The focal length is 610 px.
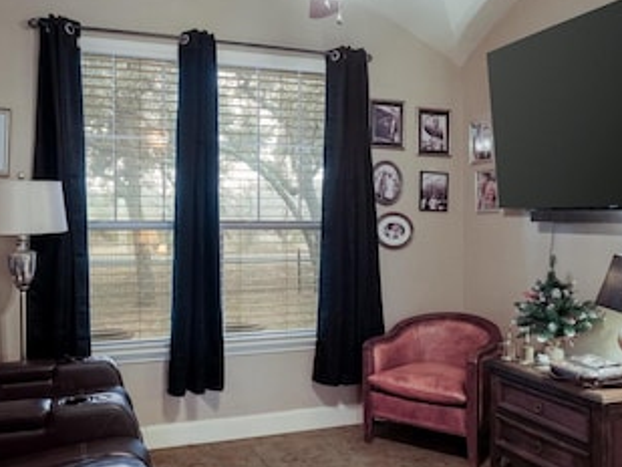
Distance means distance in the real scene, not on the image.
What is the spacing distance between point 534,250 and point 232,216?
181cm

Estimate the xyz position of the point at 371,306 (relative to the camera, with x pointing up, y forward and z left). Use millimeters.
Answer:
(-467, 3957, -378)

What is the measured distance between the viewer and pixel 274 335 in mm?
3922

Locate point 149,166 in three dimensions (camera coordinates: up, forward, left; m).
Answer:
(0.40, 3.61, 0.96)

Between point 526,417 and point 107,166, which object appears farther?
point 107,166

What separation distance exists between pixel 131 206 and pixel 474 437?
90.7 inches

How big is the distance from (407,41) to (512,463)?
8.80 feet

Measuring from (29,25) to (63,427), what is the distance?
2.20m

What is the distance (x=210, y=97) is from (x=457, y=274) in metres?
2.09

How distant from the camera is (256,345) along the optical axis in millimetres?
3861

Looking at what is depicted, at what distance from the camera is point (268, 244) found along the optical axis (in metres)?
3.93

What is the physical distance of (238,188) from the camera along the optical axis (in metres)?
3.81

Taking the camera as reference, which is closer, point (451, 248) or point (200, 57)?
point (200, 57)

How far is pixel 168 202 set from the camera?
365 cm

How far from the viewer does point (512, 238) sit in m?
3.84

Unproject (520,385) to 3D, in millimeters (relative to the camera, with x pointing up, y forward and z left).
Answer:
(-730, 3024, -1002)

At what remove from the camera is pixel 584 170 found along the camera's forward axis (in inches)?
120

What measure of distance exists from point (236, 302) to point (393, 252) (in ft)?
3.62

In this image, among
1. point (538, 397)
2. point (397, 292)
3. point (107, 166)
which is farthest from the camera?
point (397, 292)

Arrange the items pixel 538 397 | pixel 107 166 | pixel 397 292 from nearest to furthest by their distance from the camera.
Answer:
pixel 538 397 < pixel 107 166 < pixel 397 292

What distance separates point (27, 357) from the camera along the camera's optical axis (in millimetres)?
3272

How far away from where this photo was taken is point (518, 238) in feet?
12.5

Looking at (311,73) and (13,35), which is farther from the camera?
(311,73)
